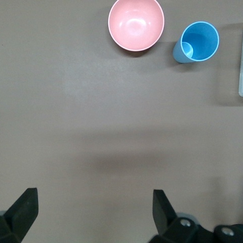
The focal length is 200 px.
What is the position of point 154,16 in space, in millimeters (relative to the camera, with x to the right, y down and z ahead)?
(82, -263, 495)

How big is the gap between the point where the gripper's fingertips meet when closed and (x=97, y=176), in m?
0.42

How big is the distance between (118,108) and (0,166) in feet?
1.28

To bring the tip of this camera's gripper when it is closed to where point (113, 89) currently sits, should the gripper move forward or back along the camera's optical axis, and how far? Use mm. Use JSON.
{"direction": "forward", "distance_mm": 381}

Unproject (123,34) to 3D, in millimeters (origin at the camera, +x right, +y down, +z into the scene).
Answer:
(6, -228, 515)

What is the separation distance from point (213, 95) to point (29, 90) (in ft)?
1.69

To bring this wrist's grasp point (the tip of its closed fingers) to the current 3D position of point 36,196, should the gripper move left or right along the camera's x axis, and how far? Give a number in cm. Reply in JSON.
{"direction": "left", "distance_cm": 4.4}

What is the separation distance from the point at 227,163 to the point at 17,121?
615 millimetres

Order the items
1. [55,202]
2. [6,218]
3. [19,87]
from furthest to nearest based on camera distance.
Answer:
[55,202], [19,87], [6,218]

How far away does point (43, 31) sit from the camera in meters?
0.52

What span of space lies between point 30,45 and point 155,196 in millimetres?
536

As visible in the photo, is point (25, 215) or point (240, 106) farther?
point (240, 106)

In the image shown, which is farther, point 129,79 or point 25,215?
point 129,79

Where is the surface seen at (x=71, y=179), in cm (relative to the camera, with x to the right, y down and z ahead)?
(-14.9, 17.2, 57.1)

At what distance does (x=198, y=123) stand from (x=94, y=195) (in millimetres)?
369

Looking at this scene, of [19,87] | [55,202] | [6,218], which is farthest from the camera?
[55,202]

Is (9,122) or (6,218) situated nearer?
(6,218)

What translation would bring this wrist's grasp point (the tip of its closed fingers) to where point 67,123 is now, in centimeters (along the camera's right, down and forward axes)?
(-13.3, -5.4, 38.7)

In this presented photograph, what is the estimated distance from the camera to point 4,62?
20.60 inches

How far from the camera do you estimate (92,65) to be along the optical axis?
0.53 metres

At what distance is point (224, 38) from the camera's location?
0.54 meters

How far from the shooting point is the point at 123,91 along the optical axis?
545 millimetres

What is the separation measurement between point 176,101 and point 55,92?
1.110 ft

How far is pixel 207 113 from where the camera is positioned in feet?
1.84

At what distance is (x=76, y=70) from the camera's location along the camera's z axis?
53.3 cm

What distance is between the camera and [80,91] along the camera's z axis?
1.774 ft

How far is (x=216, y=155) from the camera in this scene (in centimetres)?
57.7
